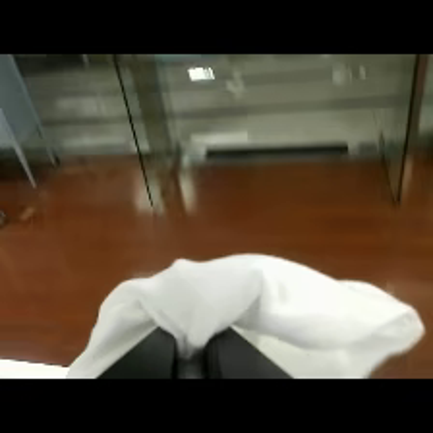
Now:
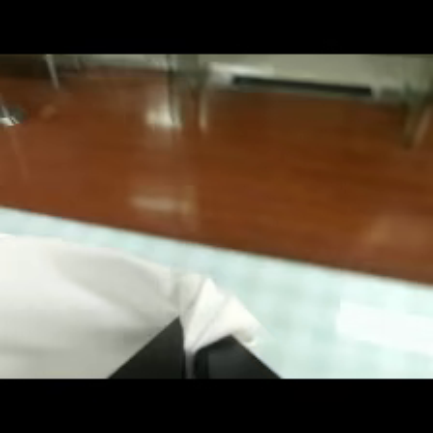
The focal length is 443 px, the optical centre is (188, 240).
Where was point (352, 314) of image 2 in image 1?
out of view
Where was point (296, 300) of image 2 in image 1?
out of view
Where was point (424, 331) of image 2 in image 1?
out of view
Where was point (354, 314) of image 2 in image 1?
out of view
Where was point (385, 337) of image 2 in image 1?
out of view
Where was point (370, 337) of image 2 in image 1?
out of view
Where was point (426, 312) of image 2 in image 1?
out of view
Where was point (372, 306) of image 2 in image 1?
out of view
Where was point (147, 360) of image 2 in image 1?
on the gripper
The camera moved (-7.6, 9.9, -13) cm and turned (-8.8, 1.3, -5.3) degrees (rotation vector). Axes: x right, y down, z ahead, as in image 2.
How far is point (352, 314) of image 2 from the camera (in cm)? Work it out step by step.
Same point in image 1: out of view, so can't triangulate
Depth by eye ≈ 80.5 cm
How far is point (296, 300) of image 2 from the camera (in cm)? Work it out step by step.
Same point in image 1: out of view, so can't triangulate
Depth by eye ≈ 83.1 cm
